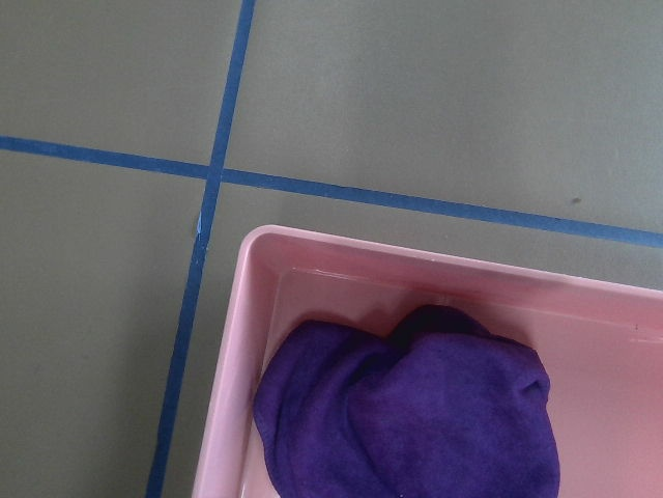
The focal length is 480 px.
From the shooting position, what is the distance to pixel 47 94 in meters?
0.35

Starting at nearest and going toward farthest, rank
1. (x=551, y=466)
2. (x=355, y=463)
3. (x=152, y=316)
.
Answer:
(x=551, y=466), (x=355, y=463), (x=152, y=316)

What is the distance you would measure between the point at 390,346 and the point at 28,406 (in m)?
0.25

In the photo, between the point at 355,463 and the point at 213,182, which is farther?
the point at 213,182

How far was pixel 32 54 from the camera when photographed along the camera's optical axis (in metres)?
0.36

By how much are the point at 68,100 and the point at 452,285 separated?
30.4cm

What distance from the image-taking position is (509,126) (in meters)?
0.35

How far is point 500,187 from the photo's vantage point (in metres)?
0.35

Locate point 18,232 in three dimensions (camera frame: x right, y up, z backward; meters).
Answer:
(-0.223, 0.010, -0.338)

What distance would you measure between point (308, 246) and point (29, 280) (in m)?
0.21

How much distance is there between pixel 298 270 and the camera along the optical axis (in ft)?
1.08

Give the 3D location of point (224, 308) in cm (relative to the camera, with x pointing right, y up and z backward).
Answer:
(-7.5, -4.3, -33.3)

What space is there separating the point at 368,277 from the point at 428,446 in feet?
0.37

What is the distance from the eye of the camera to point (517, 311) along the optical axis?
1.092 ft

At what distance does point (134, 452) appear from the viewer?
0.32 meters

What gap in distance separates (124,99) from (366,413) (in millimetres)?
279

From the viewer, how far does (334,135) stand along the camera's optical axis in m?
0.35

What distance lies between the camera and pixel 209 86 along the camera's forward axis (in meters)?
0.35

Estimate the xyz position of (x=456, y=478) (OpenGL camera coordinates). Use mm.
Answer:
(77, -144, -298)

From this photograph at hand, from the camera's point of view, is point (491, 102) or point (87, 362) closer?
point (87, 362)

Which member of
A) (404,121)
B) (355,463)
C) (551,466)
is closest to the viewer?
(551,466)

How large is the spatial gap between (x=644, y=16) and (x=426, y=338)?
0.31 metres

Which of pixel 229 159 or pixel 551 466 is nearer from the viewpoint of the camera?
pixel 551 466
